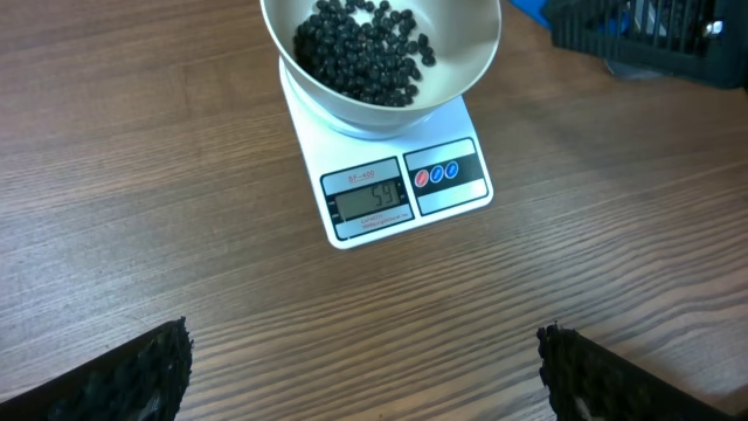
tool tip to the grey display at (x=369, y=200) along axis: 21.5 centimetres
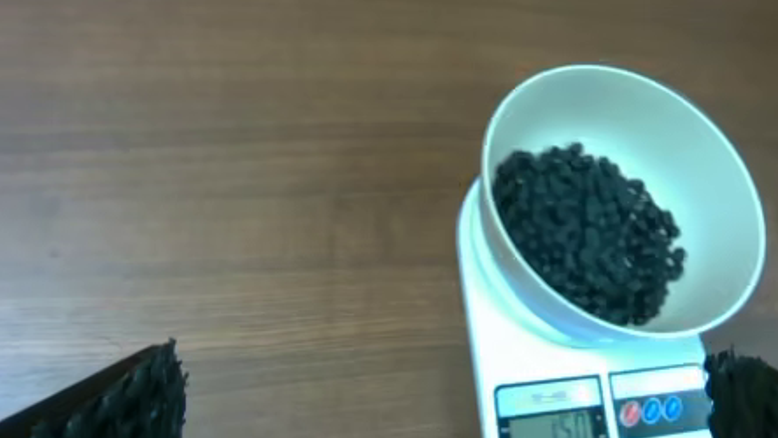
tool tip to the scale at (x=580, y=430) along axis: 15.9 centimetres
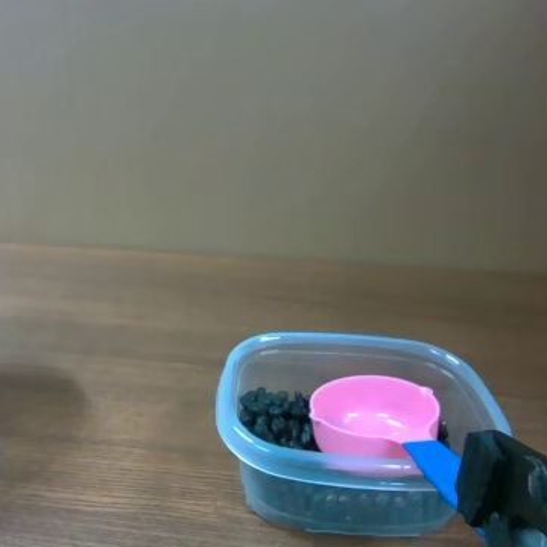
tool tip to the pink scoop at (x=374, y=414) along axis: 17.3 centimetres
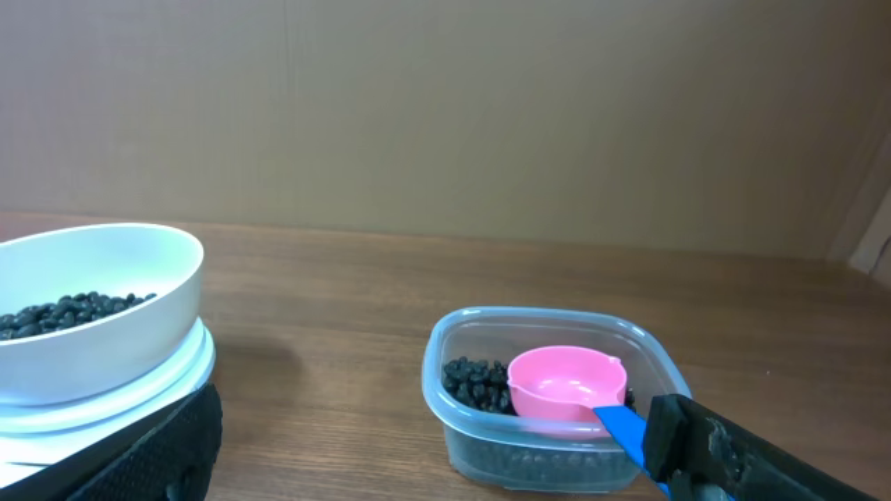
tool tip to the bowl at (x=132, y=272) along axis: 26.4 centimetres
